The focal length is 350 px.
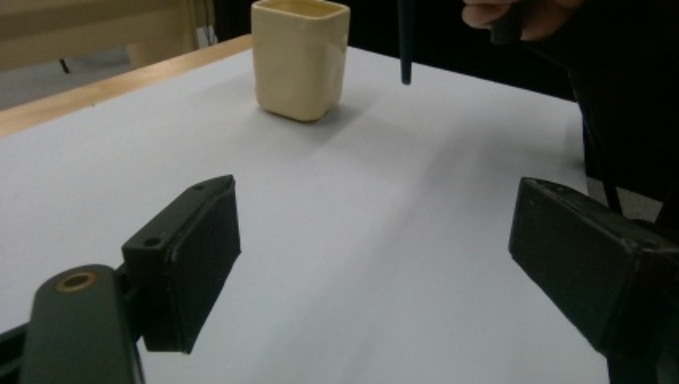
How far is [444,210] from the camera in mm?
296

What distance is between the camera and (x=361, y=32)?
811mm

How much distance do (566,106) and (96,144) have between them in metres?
0.578

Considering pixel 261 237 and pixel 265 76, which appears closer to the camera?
pixel 261 237

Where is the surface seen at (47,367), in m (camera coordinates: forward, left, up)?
(0.044, 0.037, -0.022)

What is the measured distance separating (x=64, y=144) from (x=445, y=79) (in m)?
0.483

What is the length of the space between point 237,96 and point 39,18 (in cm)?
139.9

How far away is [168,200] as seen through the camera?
0.274m

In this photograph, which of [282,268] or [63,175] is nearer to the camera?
[282,268]

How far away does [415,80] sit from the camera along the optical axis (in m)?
0.509

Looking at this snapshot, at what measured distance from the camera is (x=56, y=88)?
1779 mm

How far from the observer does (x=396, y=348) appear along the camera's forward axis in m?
0.199

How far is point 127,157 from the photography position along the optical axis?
0.311 metres

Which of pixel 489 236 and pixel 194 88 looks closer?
pixel 489 236

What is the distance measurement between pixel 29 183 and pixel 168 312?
0.985 ft

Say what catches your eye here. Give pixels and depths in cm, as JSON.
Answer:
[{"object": "cup", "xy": [300, 55], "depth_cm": 33.7}]

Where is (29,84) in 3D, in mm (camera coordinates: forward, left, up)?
(1794, 1610, 563)

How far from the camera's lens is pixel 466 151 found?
372 mm
